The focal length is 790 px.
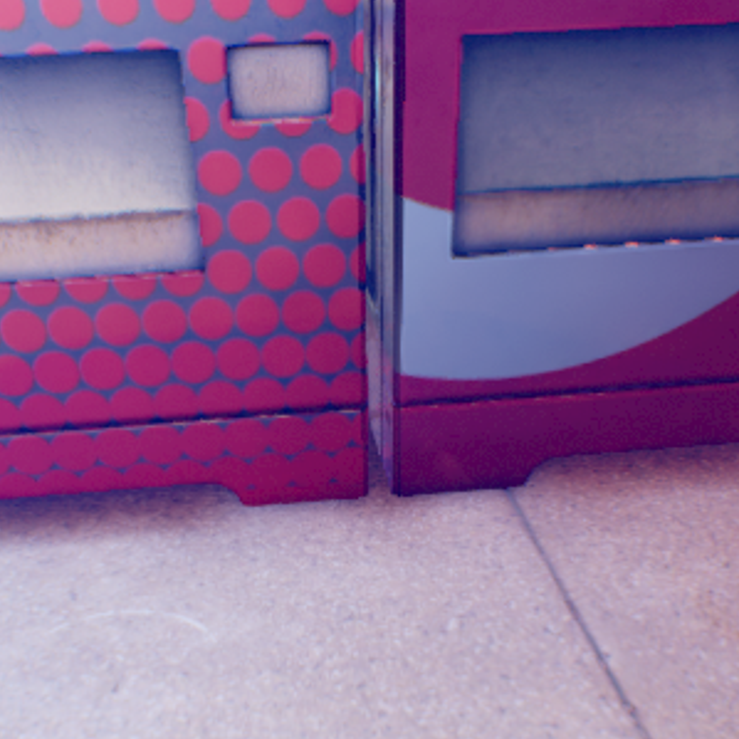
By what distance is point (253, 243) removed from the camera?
1038 mm

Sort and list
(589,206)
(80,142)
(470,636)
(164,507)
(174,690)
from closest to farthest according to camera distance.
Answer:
(174,690), (470,636), (80,142), (589,206), (164,507)

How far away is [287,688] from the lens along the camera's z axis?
85 cm

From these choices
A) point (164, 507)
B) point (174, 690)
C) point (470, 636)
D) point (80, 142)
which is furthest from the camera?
point (164, 507)

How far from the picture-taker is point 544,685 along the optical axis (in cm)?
86

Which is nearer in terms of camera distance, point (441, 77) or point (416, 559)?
point (441, 77)

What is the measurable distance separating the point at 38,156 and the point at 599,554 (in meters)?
0.90

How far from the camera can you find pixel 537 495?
1218mm

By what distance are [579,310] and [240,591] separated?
1.99 feet

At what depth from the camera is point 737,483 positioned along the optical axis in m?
1.25

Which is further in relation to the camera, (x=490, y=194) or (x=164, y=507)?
(x=164, y=507)

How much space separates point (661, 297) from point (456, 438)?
1.13ft

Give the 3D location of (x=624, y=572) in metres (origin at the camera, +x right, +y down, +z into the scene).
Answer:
(0.34, 0.27, 1.05)

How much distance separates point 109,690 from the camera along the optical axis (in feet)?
2.78

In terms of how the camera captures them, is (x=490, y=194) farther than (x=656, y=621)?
Yes

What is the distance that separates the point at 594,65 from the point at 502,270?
0.92 ft

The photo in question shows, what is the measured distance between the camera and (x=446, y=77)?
991 mm

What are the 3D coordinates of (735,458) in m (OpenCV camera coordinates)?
(0.59, 0.15, 1.32)

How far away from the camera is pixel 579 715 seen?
0.82 metres

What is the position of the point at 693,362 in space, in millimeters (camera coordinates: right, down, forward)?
(470, -2, 1195)

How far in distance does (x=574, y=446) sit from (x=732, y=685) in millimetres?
438

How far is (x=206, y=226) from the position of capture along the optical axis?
102cm

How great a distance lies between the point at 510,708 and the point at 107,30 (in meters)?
0.87
